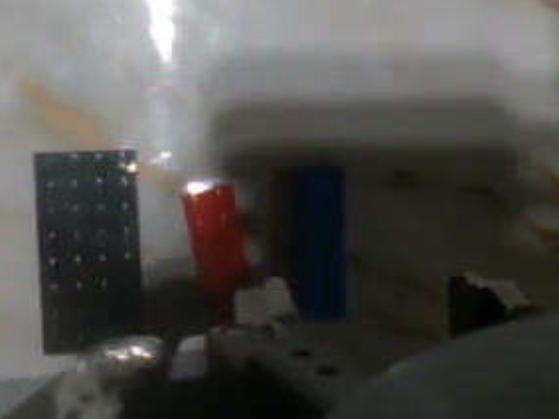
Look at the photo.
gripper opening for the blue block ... 0.016 m.
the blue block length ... 0.048 m.
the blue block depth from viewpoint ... 0.283 m.
